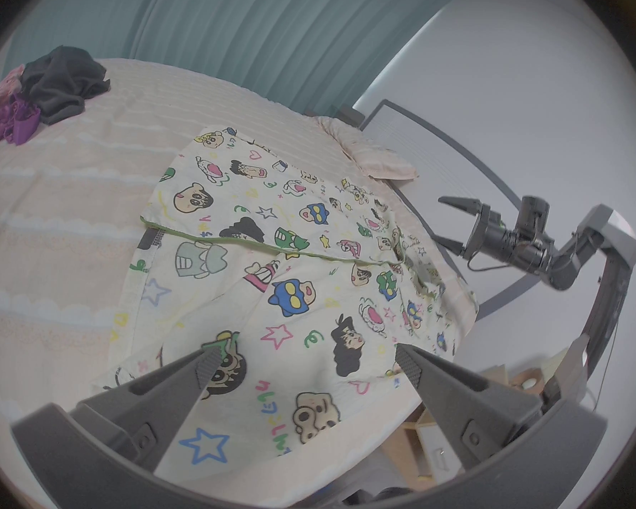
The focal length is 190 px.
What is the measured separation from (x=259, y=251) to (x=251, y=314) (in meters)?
0.070

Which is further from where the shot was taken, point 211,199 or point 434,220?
point 434,220

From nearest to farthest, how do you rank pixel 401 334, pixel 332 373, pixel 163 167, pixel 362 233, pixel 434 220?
pixel 332 373
pixel 163 167
pixel 401 334
pixel 362 233
pixel 434 220

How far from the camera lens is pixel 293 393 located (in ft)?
0.388

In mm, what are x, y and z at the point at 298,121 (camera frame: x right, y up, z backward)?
(-90, 680, -822)

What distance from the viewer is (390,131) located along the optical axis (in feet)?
3.514

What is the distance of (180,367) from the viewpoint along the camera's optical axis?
0.186 ft

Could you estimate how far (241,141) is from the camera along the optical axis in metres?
0.284

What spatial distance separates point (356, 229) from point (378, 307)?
0.504 ft

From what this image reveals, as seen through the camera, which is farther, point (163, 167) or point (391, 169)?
point (391, 169)

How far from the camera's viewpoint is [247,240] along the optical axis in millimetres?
180

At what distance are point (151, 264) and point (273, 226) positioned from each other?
0.143 meters

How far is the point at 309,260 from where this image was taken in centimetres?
22.1

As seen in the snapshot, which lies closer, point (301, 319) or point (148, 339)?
point (148, 339)

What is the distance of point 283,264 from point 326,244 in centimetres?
9.2

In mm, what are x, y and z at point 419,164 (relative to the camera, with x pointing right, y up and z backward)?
(585, 512, -928)

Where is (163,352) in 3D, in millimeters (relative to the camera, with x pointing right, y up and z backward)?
(-99, -64, -87)

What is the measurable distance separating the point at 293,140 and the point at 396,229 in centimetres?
41.7

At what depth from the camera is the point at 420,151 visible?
92.3 cm

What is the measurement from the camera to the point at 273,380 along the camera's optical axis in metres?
0.117

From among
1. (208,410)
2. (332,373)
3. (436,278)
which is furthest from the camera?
(436,278)

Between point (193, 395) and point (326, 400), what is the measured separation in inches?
4.31

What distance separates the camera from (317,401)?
0.404 ft
